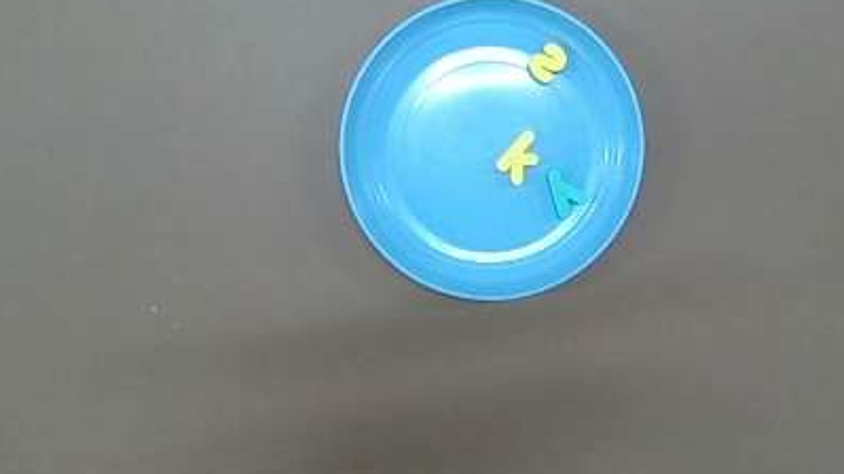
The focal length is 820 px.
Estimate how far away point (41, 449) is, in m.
0.579
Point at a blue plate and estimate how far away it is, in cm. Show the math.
Position in the image: (481, 85)
Edges: (341, 147), (644, 147)
Apparent size = 644 - 341 = 303 px
Real size ~ 19.6 cm
Distance from the camera = focal length * real size / apparent size = 820 * 19.6 / 303 = 53.0 cm
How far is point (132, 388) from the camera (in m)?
0.574
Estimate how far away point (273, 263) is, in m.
0.562
